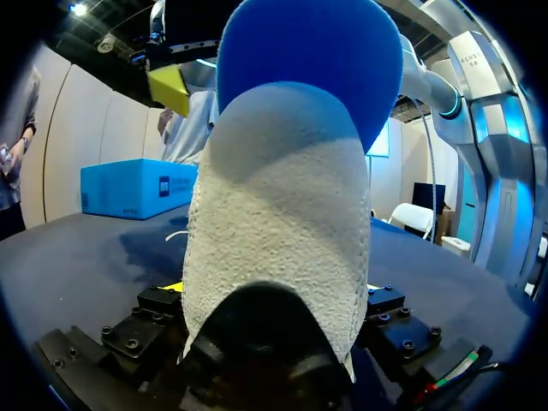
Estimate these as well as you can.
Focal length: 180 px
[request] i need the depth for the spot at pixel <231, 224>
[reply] 1.9 inches or so.
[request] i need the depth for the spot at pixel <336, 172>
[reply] 2.0 inches or so.
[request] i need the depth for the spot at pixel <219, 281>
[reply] 1.8 inches or so.
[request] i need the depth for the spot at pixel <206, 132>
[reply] 36.4 inches or so.
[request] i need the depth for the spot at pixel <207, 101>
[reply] 34.4 inches or so.
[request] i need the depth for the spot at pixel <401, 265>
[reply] 7.9 inches or so.
